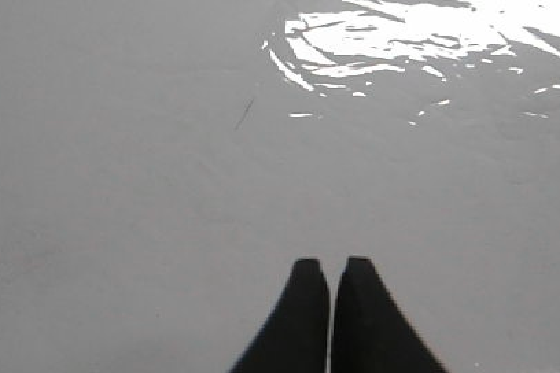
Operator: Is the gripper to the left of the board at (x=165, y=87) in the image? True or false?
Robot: False
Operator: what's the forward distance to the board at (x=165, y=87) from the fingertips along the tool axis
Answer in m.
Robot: 0.185
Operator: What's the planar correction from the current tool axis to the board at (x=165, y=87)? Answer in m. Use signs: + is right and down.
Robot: (-0.070, 0.020)
